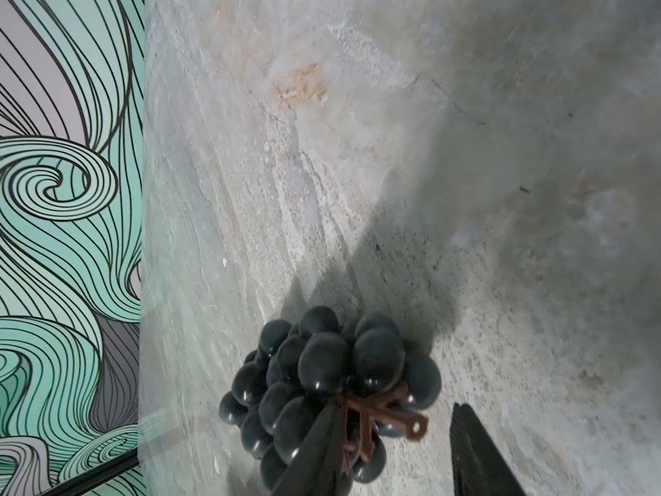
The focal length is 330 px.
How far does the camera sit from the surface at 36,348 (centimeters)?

~62.7 centimeters

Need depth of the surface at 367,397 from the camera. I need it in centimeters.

~10.9 centimeters

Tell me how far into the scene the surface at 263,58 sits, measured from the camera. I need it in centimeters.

~21.2 centimeters

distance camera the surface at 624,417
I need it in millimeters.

~83 millimeters

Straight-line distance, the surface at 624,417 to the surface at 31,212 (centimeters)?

~61.7 centimeters

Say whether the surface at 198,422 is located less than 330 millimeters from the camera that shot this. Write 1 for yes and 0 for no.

0

